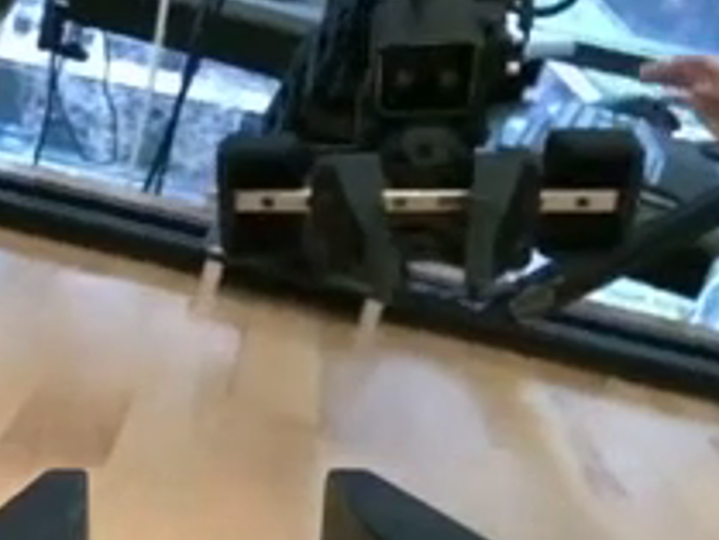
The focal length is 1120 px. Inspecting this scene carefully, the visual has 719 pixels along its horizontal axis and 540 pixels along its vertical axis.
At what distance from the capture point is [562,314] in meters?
0.815

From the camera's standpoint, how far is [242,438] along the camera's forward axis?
0.533 m

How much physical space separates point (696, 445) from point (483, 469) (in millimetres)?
179

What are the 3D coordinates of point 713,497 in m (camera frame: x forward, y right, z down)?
(0.632, 0.179, 0.120)

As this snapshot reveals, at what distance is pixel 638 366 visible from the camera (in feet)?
2.578

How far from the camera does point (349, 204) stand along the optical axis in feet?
1.673

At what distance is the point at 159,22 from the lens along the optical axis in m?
1.176

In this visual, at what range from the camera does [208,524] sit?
44.9 centimetres

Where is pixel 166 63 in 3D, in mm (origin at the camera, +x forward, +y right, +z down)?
(1196, -209, -222)

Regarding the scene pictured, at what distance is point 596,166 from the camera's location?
54.1cm

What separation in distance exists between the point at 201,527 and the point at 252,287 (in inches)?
12.59

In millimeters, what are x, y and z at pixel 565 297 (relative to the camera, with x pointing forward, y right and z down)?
(777, 128, 19)

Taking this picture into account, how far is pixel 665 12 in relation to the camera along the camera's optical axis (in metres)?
3.680

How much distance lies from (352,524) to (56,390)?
45.2 cm

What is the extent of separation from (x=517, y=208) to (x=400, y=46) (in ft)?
0.292

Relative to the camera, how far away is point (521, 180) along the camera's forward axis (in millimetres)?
519
